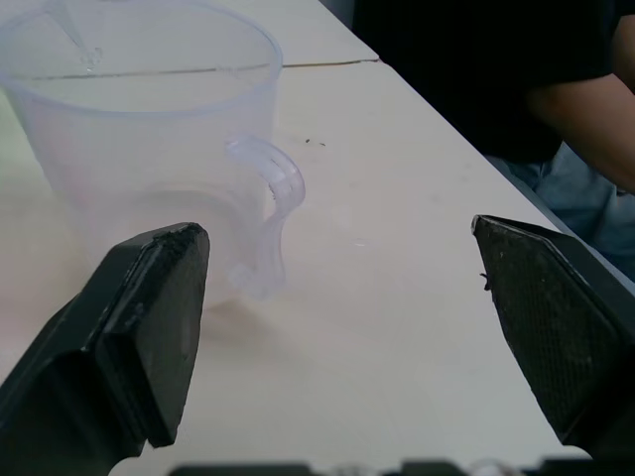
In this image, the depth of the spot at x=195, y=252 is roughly three inches.
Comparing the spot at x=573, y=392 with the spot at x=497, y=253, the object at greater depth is the spot at x=497, y=253.
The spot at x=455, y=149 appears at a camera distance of eleven inches.
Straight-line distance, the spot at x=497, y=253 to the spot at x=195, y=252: three inches.
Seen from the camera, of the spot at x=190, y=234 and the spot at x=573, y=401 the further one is the spot at x=190, y=234.
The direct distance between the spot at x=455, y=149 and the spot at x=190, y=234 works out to ten inches.
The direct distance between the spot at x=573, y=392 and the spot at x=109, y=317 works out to three inches.
